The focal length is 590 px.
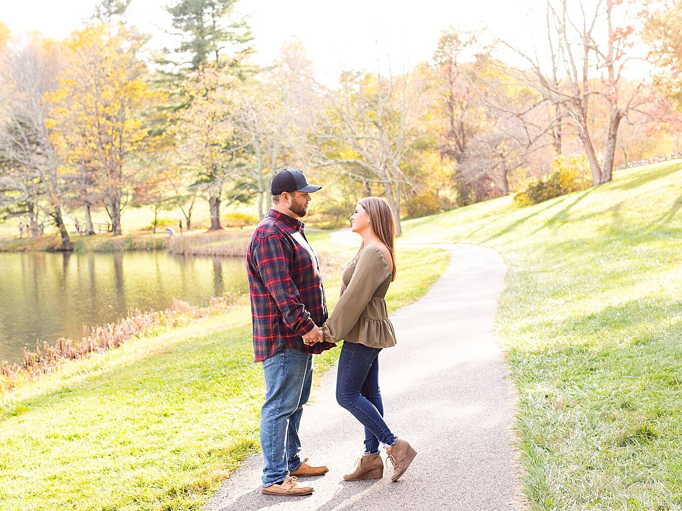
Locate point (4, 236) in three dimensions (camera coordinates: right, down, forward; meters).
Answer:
(-22.82, -1.30, 39.53)

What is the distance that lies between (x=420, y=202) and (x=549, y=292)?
113ft

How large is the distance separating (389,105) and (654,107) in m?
16.1

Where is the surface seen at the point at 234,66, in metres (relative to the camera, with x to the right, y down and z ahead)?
(-7.13, -12.70, 39.37)

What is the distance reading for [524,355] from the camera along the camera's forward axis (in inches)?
278

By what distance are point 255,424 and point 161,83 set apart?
38.6 m

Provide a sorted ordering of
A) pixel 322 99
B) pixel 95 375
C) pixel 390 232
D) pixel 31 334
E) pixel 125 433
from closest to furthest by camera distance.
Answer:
1. pixel 390 232
2. pixel 125 433
3. pixel 95 375
4. pixel 31 334
5. pixel 322 99

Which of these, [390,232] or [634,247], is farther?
[634,247]

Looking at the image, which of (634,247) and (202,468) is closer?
(202,468)

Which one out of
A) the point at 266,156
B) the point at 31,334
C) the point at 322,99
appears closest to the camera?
the point at 31,334

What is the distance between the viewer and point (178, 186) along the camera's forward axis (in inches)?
1753

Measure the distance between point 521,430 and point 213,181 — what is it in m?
36.9

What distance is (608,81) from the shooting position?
26946 millimetres

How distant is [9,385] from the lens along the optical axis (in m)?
9.95

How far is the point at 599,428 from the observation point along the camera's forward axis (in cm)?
475

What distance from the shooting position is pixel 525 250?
60.6 feet

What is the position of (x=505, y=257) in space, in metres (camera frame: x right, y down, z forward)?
(4.94, 0.05, 17.80)

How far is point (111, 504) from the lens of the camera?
430 cm

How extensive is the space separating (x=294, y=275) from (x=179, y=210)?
4912 centimetres

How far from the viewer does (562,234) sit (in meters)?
19.6

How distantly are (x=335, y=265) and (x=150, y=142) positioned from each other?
84.3 feet

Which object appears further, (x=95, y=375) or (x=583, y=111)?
(x=583, y=111)

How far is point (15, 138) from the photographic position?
38.1 m
